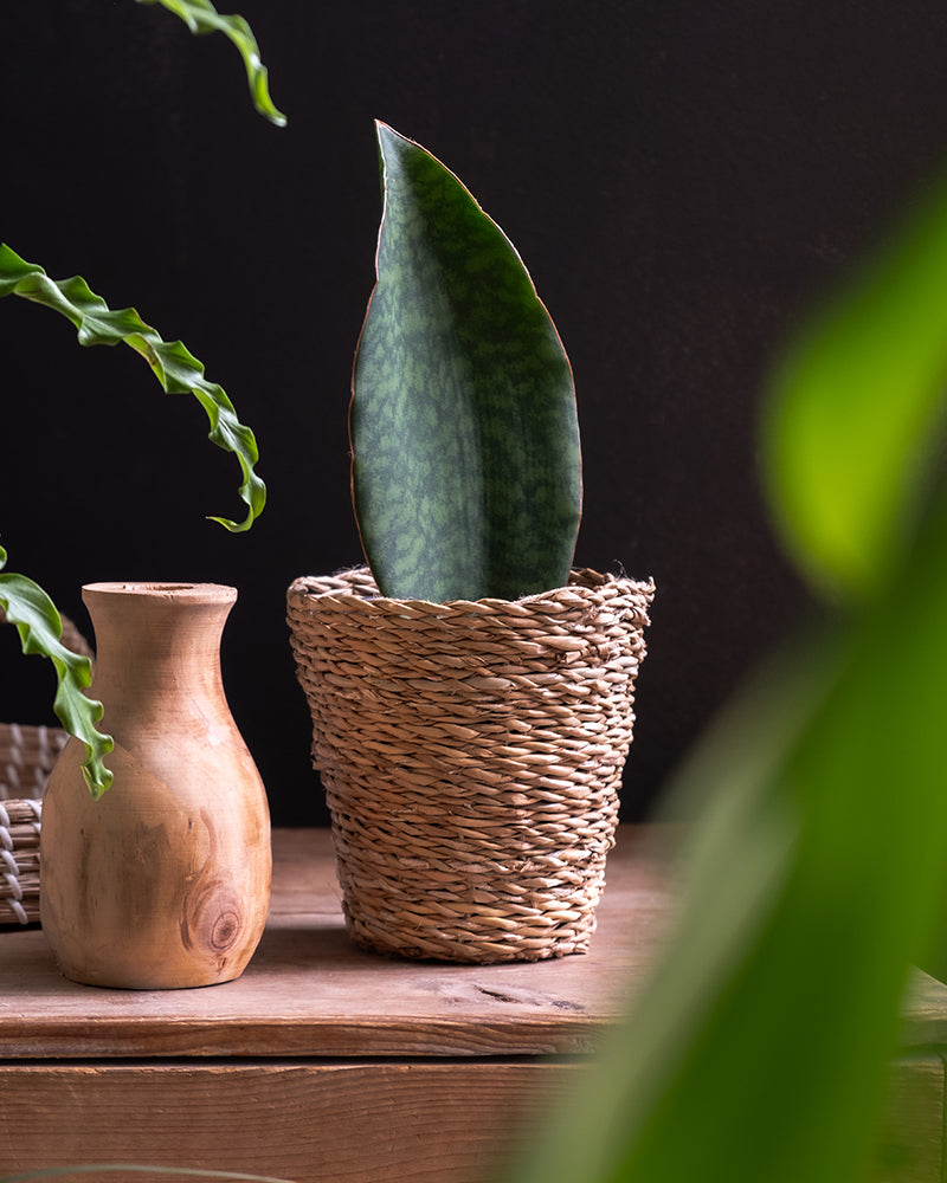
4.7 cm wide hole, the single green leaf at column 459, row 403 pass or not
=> no
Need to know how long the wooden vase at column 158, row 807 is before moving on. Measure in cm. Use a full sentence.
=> Tip to tip, the wooden vase at column 158, row 807 measures about 17.7 cm.
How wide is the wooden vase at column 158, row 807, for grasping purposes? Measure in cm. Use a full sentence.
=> The span of the wooden vase at column 158, row 807 from edge to edge is 9.8 cm.
